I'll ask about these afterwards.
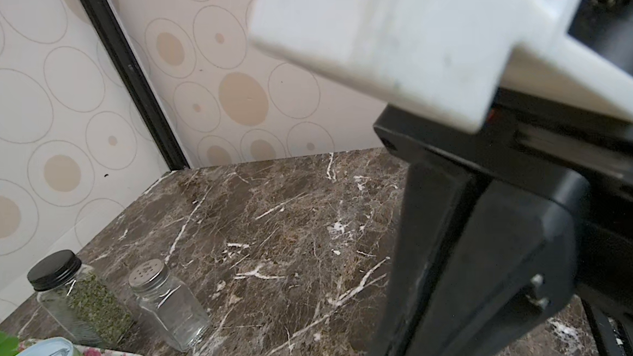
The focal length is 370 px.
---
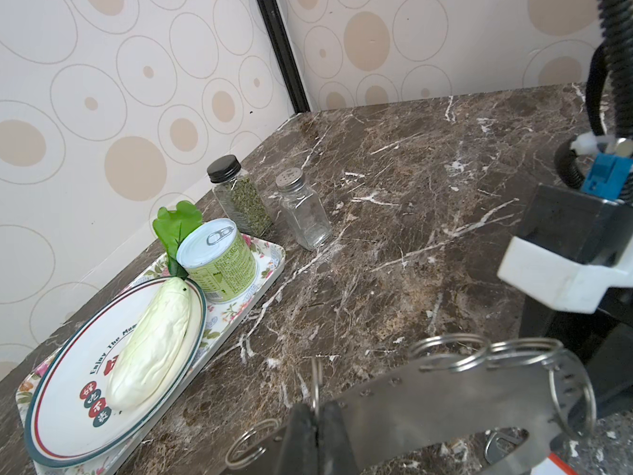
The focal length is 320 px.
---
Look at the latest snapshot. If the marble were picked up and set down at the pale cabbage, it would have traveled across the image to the left.
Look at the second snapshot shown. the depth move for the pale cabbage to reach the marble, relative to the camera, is farther
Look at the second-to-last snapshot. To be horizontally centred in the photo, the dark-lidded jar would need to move right.
